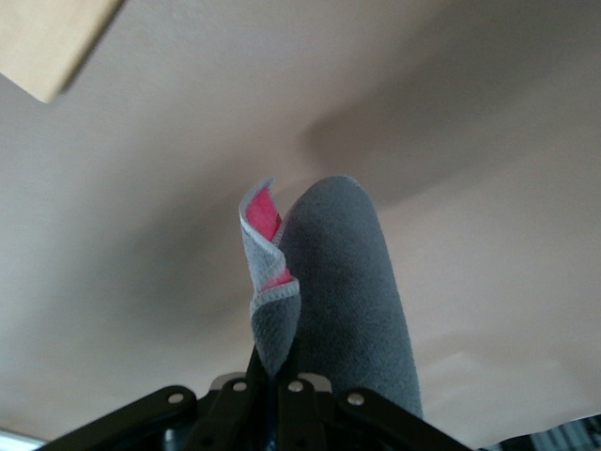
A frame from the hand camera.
Tell me how far into the scene the cloth at [337, 282] sits, measured from the camera. I need it in centimetres.
=> Close to 16.6 centimeters.
Out of pixel [31, 98] and pixel [152, 211], which one is the farther away?
=> Pixel [152, 211] is further.
Can you see whether pixel [32, 142] or pixel [581, 369] is farther from the camera?
=> The farther one is pixel [581, 369].
How much distance lies between pixel [365, 153] and pixel [31, 98], point to point? I need it in centimetres.
=> Estimated: 26.4 centimeters.
Estimate the distance between the camera and pixel [365, 153]. I need it in centimetres.
=> Somewhere near 30.0 centimeters.
i need the depth for pixel [37, 267]
I need it in centimetres.
=> Depth: 39.6 centimeters.
Judging from the image, how far is the cloth at [337, 282] from pixel [152, 211]? I need it in centimetres.
=> Just about 24.1 centimeters.
camera to pixel [564, 175] distance pls
I need it in centimetres.
=> Roughly 30.9 centimeters.
